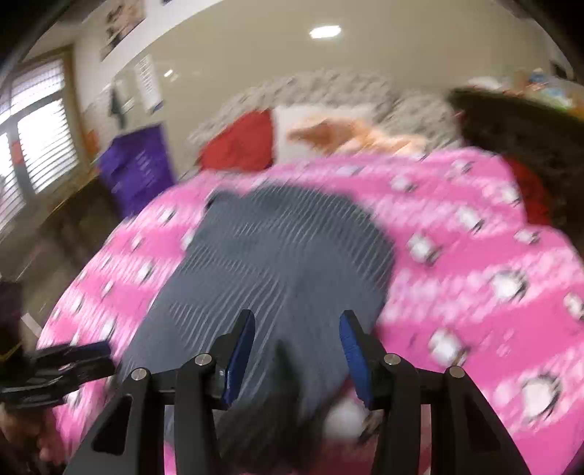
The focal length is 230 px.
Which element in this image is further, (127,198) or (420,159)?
(127,198)

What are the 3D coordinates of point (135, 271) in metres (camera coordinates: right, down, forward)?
(-0.316, 0.029, 0.367)

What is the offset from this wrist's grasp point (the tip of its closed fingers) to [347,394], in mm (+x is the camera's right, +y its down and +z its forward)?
(45, 83, 37)

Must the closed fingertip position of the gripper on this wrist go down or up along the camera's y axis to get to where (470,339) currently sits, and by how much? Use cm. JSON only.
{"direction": "down", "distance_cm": 4.5}

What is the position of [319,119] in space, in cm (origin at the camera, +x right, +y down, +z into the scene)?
(8.2, -45.3, 64.2)

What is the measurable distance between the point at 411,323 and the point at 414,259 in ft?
0.276

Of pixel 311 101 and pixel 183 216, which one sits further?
pixel 311 101

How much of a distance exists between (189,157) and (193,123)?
10.69 inches

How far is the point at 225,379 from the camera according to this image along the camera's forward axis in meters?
0.068

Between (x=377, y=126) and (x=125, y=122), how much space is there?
206.7 centimetres

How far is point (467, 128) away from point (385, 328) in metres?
1.134

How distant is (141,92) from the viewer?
3.626ft

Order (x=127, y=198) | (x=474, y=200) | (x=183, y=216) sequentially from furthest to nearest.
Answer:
1. (x=127, y=198)
2. (x=183, y=216)
3. (x=474, y=200)

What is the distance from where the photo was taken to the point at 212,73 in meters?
0.932

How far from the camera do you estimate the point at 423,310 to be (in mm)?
206

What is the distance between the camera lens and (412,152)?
19.46 inches

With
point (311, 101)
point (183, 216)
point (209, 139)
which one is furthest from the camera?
point (209, 139)

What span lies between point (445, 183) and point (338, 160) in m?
0.242

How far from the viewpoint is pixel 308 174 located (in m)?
0.431

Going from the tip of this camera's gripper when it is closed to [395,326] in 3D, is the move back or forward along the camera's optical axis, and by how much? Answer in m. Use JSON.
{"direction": "forward", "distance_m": 0.074}

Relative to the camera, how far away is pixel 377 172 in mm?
374

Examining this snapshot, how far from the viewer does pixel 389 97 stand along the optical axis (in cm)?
69.7

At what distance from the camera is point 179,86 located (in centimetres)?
103.0

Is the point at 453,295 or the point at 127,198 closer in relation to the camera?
the point at 453,295

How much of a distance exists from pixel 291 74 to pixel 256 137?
0.402 m

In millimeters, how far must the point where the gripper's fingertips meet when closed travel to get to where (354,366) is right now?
50

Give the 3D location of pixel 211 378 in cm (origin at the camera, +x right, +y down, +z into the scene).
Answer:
(-2.9, 4.3, 6.8)
